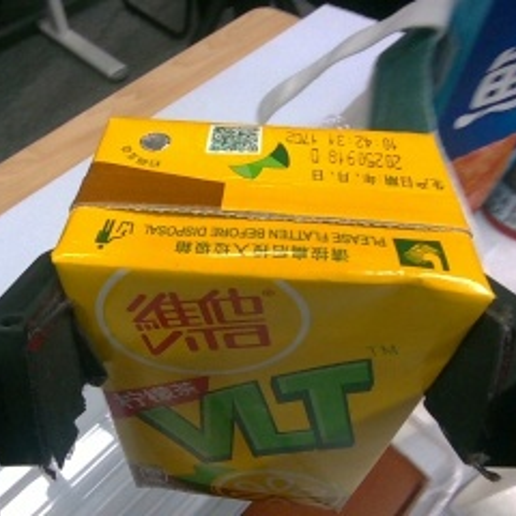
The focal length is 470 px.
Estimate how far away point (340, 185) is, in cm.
8.3
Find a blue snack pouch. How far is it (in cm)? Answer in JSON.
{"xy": [508, 65], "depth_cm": 20.8}
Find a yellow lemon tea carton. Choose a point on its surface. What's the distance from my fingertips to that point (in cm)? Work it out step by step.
Where the fingertips would meet: at (222, 237), depth ≈ 10.8 cm
Yellow lemon tea carton: at (263, 323), depth ≈ 7.9 cm
Ahead = object depth − fingertip depth = 7.9 − 10.8 = -2.9 cm
Right of the fingertips ≈ 0.6 cm
Down from the fingertips ≈ 1.6 cm
Total distance = √(ahead² + right² + down²) = √((-2.9)² + 0.6² + 1.6²) = 3.4 cm
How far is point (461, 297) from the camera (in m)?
0.07
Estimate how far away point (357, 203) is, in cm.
8.0
